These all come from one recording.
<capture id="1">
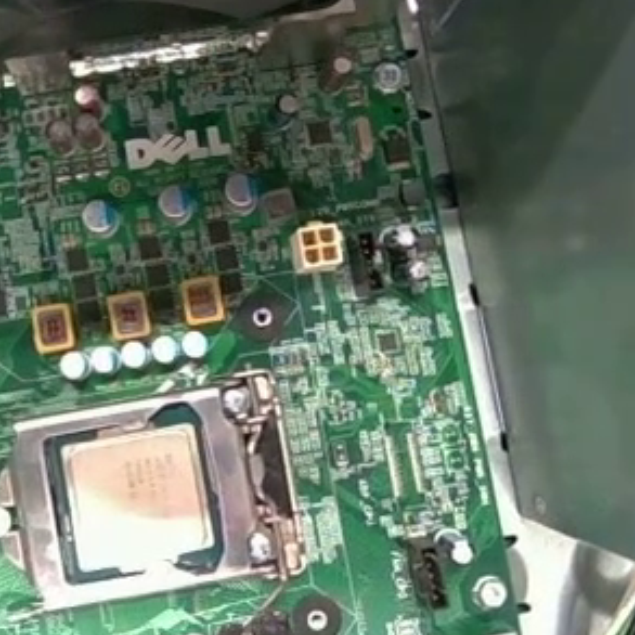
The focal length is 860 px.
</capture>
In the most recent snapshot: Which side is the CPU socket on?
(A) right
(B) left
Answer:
(B) left
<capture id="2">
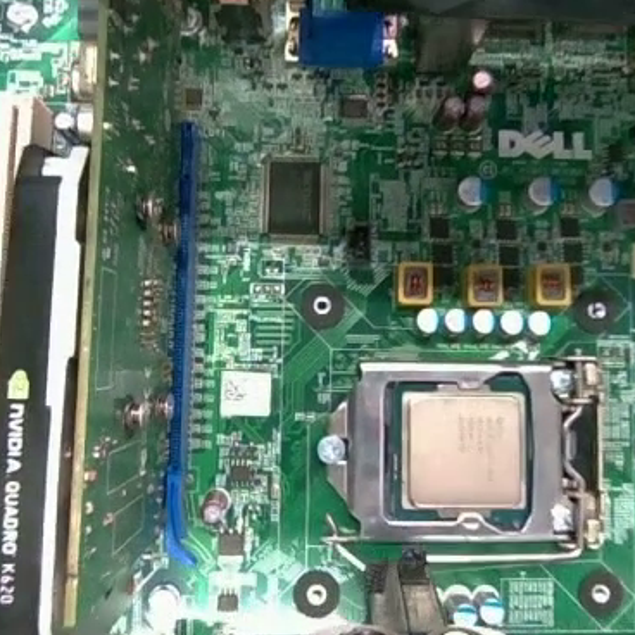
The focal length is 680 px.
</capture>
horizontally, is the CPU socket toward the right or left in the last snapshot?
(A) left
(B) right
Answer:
(B) right
